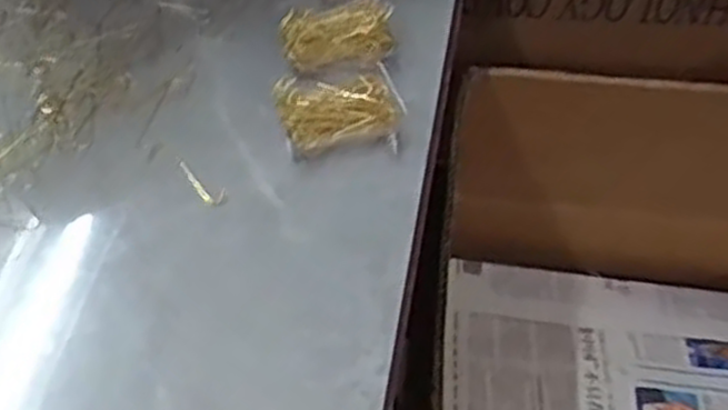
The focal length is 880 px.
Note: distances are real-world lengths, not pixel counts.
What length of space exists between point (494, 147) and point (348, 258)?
33.3cm

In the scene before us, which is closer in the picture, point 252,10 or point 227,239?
point 227,239

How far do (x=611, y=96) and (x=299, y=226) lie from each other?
1.074 ft

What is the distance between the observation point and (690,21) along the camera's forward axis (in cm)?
80.1

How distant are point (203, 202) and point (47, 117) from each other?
126mm

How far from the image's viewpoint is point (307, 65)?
593 mm

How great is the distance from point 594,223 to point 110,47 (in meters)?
0.485

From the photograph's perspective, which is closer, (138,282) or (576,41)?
(138,282)

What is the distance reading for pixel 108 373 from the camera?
44.2cm

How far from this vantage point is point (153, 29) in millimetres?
615

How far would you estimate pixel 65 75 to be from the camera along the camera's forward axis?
58.8 centimetres

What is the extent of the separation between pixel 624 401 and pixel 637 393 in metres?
0.014

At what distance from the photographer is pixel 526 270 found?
0.871 metres

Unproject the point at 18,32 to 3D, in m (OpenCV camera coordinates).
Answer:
(-0.249, -0.124, 0.611)

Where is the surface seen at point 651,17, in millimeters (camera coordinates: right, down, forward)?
(252, -166, 810)

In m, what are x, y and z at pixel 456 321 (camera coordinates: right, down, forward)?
(0.085, 0.110, 0.846)

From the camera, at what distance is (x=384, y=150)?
1.792ft

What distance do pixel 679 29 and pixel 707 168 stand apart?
130 millimetres

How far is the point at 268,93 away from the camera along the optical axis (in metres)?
0.565

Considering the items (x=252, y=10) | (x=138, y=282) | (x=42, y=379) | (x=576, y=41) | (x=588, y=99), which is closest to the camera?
(x=42, y=379)

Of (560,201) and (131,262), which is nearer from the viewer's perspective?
(131,262)

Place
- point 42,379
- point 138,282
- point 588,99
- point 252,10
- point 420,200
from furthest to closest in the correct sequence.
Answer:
point 588,99, point 252,10, point 420,200, point 138,282, point 42,379

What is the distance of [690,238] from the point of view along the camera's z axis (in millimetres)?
851
